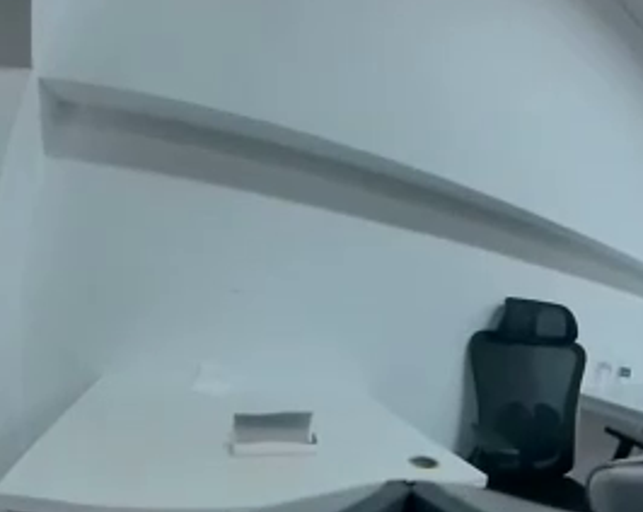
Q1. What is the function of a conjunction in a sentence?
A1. A conjunction connects words, phrases or clauses.

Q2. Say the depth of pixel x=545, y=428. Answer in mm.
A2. 1075 mm

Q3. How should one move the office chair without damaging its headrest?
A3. Push it gently by its backrest

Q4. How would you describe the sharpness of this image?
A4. Soft and slightly blurry

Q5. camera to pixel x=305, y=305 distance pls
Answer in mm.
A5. 1088 mm

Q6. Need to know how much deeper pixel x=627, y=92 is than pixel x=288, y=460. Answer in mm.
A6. 891 mm

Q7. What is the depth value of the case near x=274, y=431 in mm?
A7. 677 mm

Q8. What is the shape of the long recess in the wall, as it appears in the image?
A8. A long, curved band

